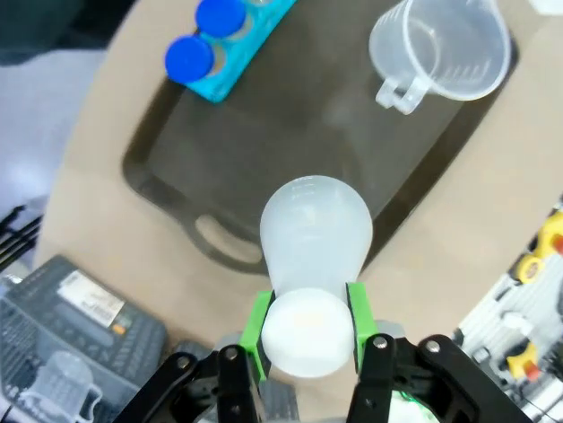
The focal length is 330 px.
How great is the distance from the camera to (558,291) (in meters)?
0.58

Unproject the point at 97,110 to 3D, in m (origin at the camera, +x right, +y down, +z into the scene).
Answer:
(-0.210, -0.116, 0.319)

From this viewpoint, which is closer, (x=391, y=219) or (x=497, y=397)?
(x=497, y=397)

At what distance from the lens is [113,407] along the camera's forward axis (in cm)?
48.6

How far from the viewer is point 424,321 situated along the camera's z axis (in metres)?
0.42

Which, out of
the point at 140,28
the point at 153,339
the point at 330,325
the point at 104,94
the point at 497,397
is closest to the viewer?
the point at 497,397

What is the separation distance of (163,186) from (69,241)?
6.88 inches

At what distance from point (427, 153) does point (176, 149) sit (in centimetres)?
27.5

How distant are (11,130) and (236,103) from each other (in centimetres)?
156.9

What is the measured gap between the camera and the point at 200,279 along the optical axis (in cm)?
39.5

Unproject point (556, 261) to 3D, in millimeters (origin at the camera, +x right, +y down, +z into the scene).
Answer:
(629, 112, 548)

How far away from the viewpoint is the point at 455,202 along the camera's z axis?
0.36 meters

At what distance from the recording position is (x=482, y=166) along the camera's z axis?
0.34 meters

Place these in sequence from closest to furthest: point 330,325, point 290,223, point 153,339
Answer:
point 330,325, point 290,223, point 153,339

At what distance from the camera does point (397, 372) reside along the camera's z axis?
9.5cm

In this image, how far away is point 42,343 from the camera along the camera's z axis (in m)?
0.44

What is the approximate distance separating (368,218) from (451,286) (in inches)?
10.62

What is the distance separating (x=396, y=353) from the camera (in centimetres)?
9.8

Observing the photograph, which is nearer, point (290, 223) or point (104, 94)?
point (290, 223)

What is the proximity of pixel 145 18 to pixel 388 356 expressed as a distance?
0.36m

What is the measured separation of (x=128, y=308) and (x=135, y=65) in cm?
30.6

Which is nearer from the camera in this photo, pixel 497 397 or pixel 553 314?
pixel 497 397

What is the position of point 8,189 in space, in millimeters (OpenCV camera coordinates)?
(-1435, -126, 1278)
